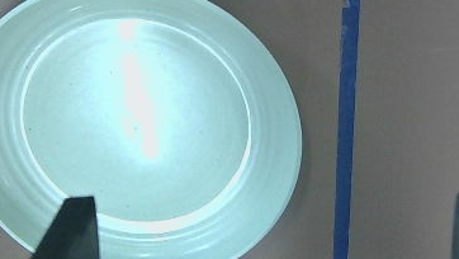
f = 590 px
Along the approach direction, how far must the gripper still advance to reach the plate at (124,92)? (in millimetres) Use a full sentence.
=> The approach-axis offset between the TCP and the plate at (124,92) is 185 mm.
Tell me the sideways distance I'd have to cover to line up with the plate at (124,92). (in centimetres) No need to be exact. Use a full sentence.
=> To line the gripper up with the plate at (124,92), it needs to move 8 cm left.
